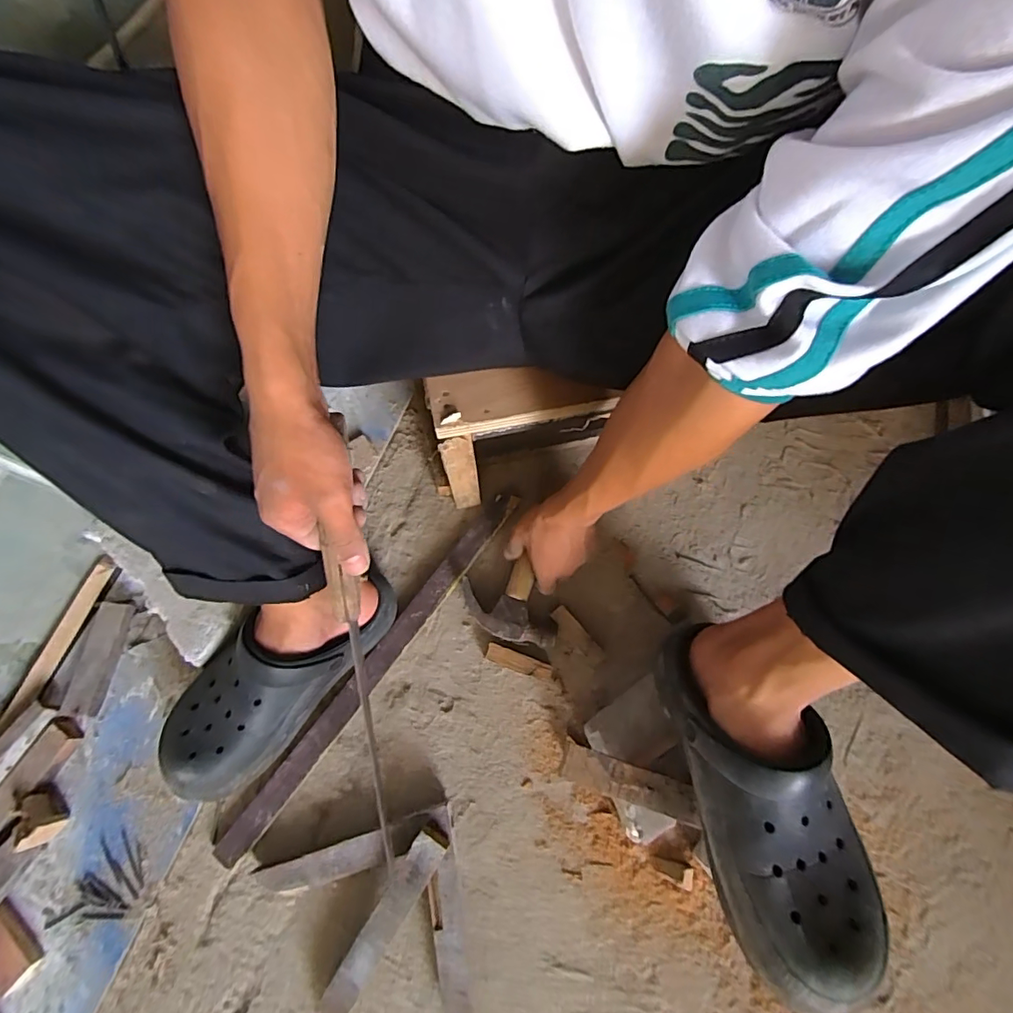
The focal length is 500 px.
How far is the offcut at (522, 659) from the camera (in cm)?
58.3
